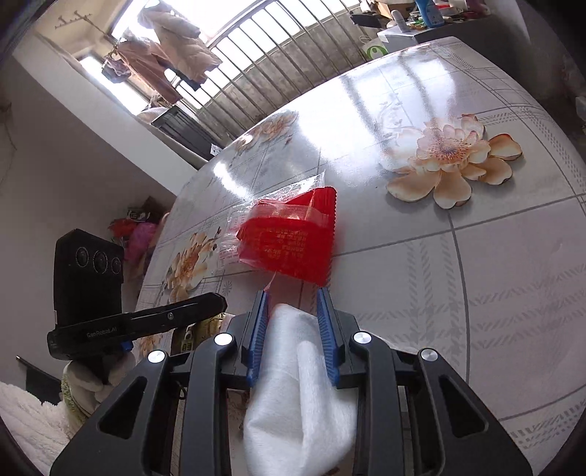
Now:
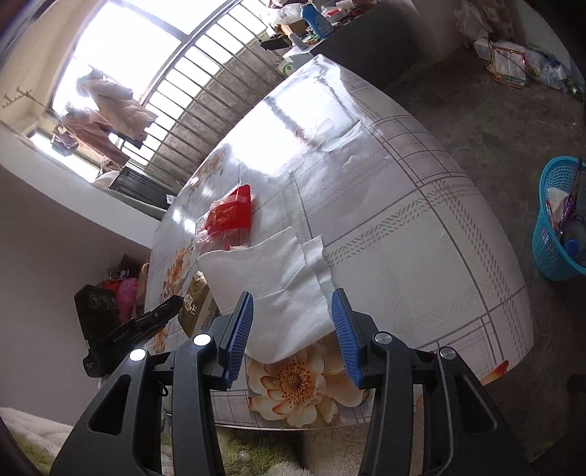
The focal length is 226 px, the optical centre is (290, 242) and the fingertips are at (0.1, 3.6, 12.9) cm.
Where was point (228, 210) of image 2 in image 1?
[291, 235]
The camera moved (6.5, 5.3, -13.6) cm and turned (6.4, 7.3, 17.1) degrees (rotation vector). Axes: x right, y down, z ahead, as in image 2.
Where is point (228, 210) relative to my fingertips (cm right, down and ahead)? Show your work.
Same point in image 1: (291, 235)
Lens distortion: small
With the camera's turn undone = (291, 235) rotated by (-6.4, -7.3, -17.1) degrees = (264, 264)
Disparity in y = 264 - 210 = 54 px
Pixels from centre = 264 - 242 = 22 px
Depth = (focal length * move down - pixels from centre * move ahead) / disparity = (226 * 5.3 - 22 * (-13.6)) / 54 = (1197.8 - (-299.2)) / 54 = 1497 / 54 = 27.7 cm
Right of the camera ≈ -7.9 cm
Down from the camera ≈ -4.1 cm
From the fingertips = (right, down, depth) - fingertips = (-7.9, -4.1, 27.7) - (0.1, 3.6, 12.9) = (-8.0, -7.7, 14.8) cm
Would closing now pinch that exact spot? no
